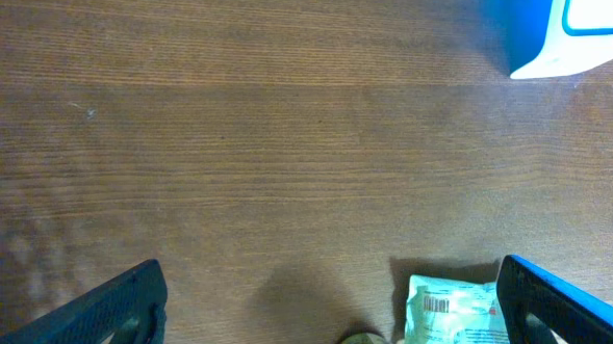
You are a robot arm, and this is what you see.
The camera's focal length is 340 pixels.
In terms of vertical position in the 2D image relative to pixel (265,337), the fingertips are further up.
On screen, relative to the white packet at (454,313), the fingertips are higher.
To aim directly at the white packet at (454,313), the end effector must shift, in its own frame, down.
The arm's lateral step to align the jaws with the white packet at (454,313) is 110 mm right.
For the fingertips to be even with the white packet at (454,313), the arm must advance 141 mm.
